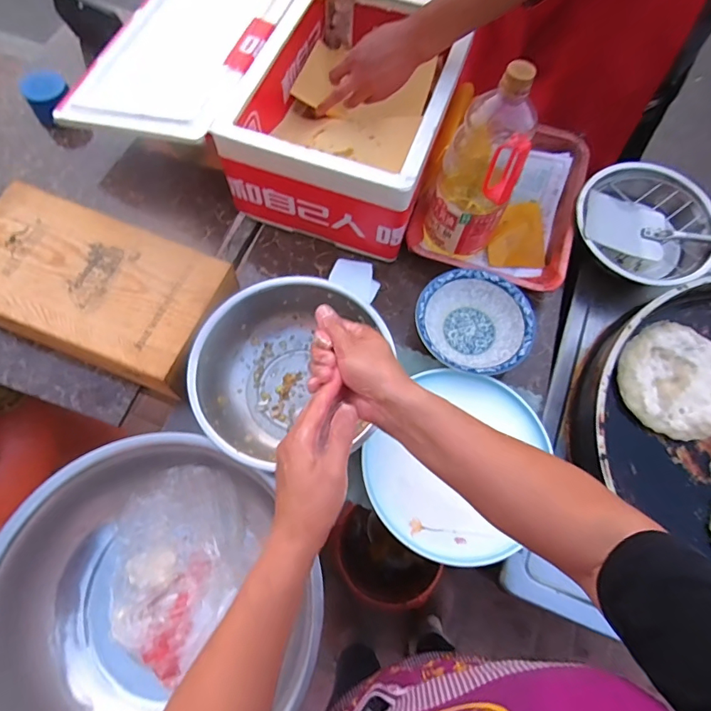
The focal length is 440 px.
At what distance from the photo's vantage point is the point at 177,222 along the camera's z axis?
773 millimetres

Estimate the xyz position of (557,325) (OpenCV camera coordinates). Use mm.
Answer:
(330, -50, 718)

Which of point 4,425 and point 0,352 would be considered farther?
point 4,425

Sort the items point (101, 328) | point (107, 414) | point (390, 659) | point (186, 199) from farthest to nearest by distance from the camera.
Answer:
point (390, 659), point (186, 199), point (107, 414), point (101, 328)

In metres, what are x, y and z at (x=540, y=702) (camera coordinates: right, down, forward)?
(0.111, 0.207, 0.263)

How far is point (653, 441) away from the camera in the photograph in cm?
64.3

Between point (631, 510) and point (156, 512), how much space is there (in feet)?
1.829

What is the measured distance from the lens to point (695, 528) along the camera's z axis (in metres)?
0.606

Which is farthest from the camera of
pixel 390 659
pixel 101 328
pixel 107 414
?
pixel 390 659

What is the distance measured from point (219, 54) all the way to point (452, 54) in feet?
1.194

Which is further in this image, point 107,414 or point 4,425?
point 4,425

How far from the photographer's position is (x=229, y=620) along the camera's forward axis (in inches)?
12.43

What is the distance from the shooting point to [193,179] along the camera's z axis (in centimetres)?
78.1

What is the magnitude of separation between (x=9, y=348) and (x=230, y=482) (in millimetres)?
393

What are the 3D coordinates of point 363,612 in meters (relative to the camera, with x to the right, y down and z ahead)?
(0.020, 0.664, 1.139)

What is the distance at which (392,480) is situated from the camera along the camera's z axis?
58.7cm

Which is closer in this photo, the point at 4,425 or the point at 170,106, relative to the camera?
the point at 170,106

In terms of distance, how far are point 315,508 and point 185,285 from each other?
398 millimetres

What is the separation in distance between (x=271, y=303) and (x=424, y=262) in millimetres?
270

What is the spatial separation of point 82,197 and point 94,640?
0.692 meters

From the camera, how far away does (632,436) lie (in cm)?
64.2

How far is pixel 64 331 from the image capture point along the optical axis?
569 mm

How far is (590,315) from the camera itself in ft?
2.479
